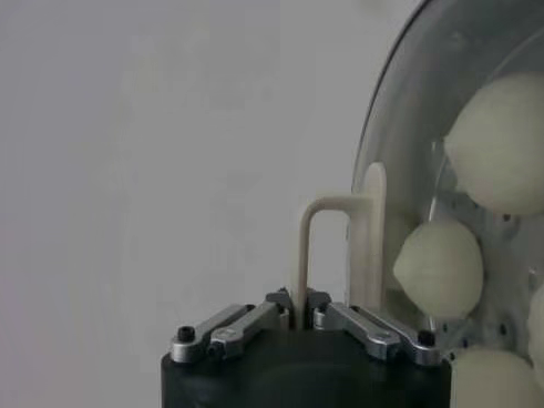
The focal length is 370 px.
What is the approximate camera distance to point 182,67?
513mm

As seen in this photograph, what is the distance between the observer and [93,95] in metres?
0.514

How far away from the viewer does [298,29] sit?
0.523 metres

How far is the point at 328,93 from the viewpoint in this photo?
0.526 meters

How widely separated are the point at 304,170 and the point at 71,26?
381mm

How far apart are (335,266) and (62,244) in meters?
0.390

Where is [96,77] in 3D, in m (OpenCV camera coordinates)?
(-0.245, -0.177, 0.513)

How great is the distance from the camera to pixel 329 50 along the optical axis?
1.723ft

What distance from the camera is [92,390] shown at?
20.07 inches

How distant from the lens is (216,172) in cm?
52.0

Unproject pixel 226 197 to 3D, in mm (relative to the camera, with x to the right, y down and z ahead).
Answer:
(-64, -9, 520)

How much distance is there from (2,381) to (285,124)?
0.539 meters

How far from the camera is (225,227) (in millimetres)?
519

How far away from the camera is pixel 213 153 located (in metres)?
0.520

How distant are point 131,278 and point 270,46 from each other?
1.262 ft

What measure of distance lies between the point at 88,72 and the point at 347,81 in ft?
1.202

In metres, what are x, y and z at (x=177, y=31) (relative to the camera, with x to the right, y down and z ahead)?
(-0.132, -0.241, 0.512)

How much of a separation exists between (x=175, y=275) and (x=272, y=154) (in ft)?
0.716
